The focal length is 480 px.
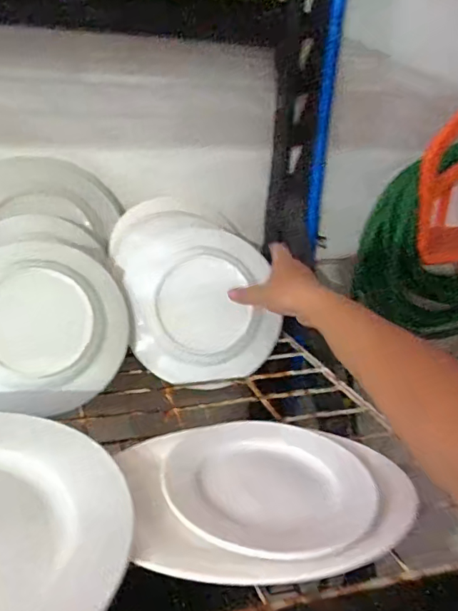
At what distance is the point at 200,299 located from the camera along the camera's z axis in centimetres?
59.1

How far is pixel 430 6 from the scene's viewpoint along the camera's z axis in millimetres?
862

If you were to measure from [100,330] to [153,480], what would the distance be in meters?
0.212

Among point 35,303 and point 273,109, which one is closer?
point 35,303

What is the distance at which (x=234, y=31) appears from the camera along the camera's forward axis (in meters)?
0.758

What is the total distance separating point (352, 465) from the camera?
0.385 meters

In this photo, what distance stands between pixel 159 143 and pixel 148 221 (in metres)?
0.235

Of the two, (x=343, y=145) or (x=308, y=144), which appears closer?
(x=308, y=144)

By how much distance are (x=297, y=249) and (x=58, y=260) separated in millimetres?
419

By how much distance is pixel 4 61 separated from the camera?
733 millimetres

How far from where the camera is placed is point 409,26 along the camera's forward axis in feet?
2.935

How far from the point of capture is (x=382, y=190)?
846 millimetres

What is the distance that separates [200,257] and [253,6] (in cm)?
40.9

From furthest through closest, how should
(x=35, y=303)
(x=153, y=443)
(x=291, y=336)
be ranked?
(x=291, y=336) → (x=35, y=303) → (x=153, y=443)

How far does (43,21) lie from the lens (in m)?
0.724

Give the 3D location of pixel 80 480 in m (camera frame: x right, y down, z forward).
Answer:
(-0.108, 0.127, 0.337)

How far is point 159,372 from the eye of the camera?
57.5cm

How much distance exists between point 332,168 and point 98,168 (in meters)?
0.419

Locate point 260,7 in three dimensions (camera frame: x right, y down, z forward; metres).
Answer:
(0.042, -0.435, 0.732)

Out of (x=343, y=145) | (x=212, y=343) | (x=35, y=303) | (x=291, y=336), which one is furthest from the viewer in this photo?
(x=343, y=145)

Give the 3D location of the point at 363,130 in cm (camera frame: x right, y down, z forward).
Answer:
(21.9, -28.9, 83.9)

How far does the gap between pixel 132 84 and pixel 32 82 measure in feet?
0.527

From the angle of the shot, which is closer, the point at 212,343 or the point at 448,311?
the point at 212,343
